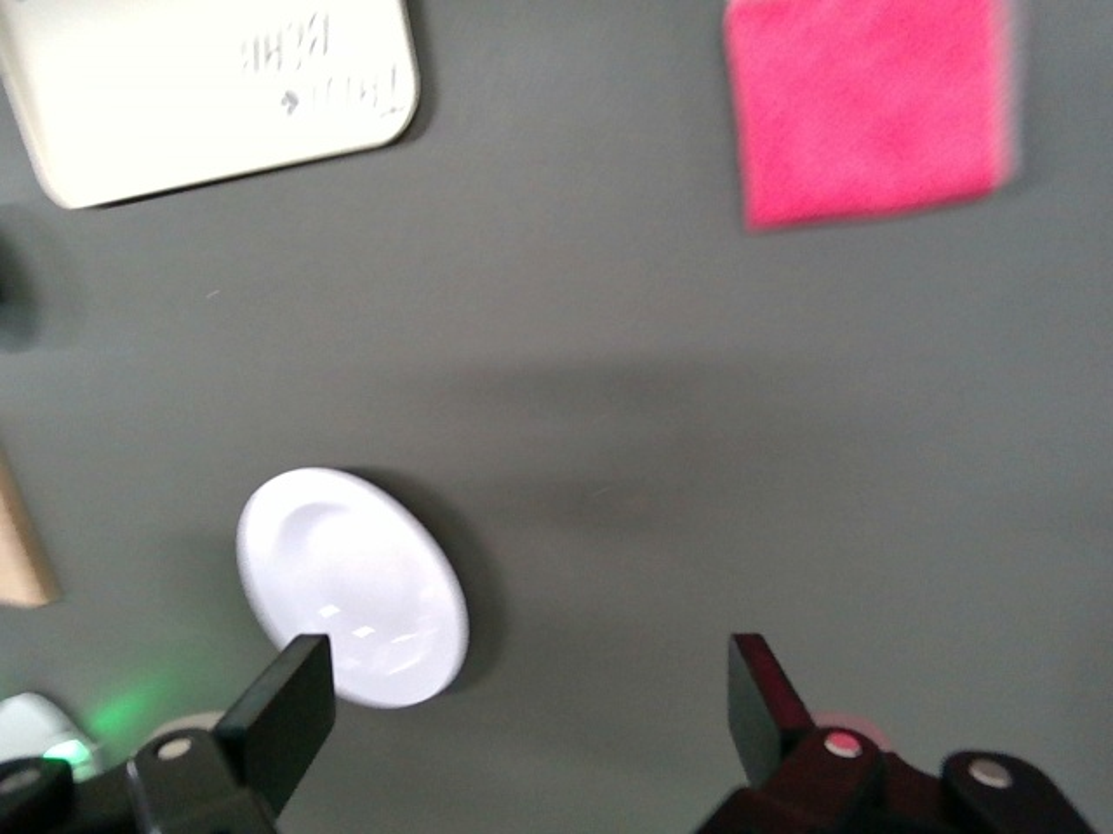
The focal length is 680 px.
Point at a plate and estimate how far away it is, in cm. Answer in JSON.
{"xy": [353, 588], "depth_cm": 57.7}
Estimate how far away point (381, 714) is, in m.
0.631
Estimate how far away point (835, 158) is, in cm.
33.5
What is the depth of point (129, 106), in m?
0.510
